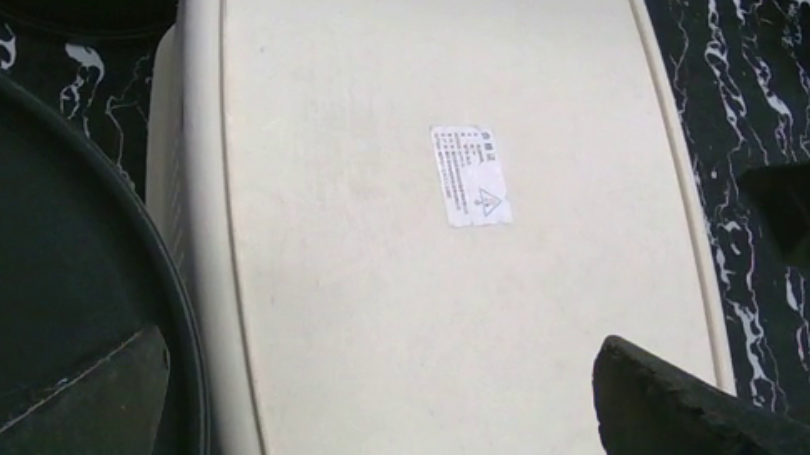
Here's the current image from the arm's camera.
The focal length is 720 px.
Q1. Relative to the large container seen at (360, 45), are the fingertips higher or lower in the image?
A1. lower

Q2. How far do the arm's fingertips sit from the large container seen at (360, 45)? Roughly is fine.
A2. 20 cm

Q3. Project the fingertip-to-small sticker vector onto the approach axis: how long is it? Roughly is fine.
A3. 15 cm

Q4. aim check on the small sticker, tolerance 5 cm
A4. no

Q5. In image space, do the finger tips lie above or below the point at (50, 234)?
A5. below

